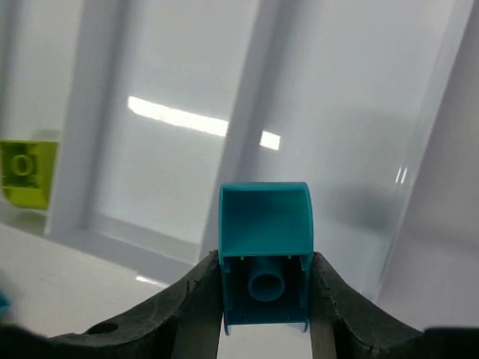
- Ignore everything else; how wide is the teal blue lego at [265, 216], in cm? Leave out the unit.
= 3.2
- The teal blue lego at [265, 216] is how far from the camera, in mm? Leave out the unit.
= 141
